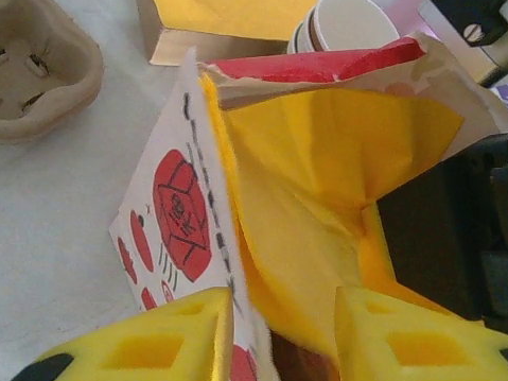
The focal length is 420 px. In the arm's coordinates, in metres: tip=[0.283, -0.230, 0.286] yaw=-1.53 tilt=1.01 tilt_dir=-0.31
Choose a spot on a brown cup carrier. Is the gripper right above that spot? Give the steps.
Brown cup carrier: at (23, 68)
Spot straight below the gripper: (108, 343)
Offset right in the picture ≈ -0.100 m
Offset up in the picture ≈ 0.194 m
Picture right, in the arm's axes = (cos(yaw), sin(yaw)) = (cos(-1.53), sin(-1.53)) = (0.041, -0.999)
Picture up, in the arm's axes = (-sin(yaw), cos(yaw)) = (0.999, 0.041)
Move = offset right · picture right + offset up · picture up = -0.100 · (0.041, -0.999) + 0.194 · (0.999, 0.041) = (0.190, 0.108) m
Goal = tip + move = (0.283, -0.230) + (0.190, 0.108) = (0.473, -0.122) m
Length of the move = √(0.190² + 0.108²) = 0.219 m
Lined up (within 0.02 m)? 0.219 ≥ 0.02, so no
